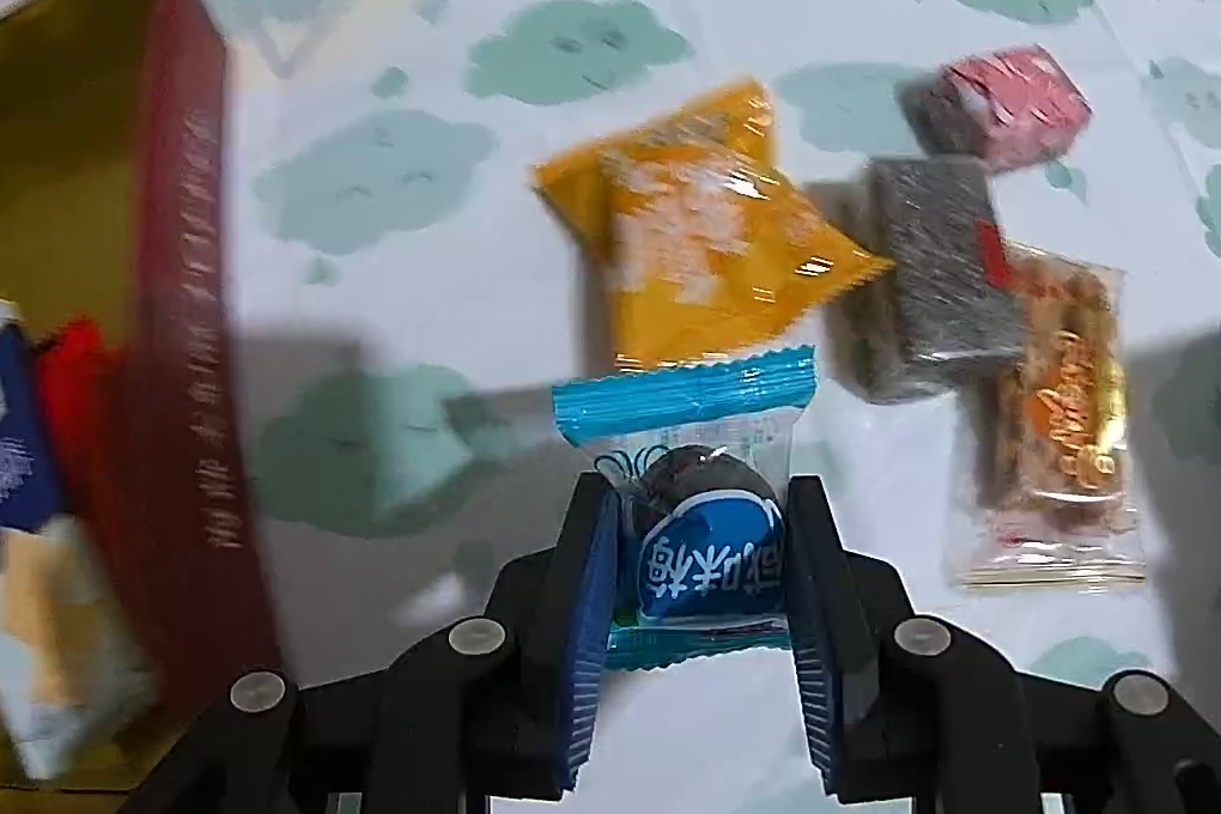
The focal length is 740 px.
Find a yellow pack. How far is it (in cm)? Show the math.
Pixel: (721, 255)
Endpoints: (610, 260), (843, 235)
Apparent span = √((843 - 610)² + (260 - 235)²) = 234 px
Actual span ≈ 5.7 cm
Distance = focal length × actual span / apparent span = 740 × 5.7 / 234 = 18.0 cm
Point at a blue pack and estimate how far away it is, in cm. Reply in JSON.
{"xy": [694, 444], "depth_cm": 11.7}
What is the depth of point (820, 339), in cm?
19.2
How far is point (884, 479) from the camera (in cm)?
18.0
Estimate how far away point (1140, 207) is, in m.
0.23
